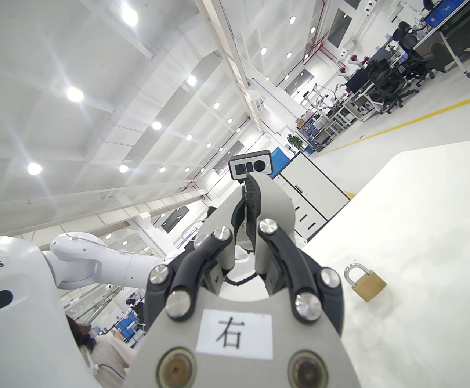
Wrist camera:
Along the viewing direction, how far away is the white label @ (226, 333)? I'd say 0.057 metres.
Give me the longest visible dimension of the white label @ (226, 333). Roughly 0.024 metres at its longest.
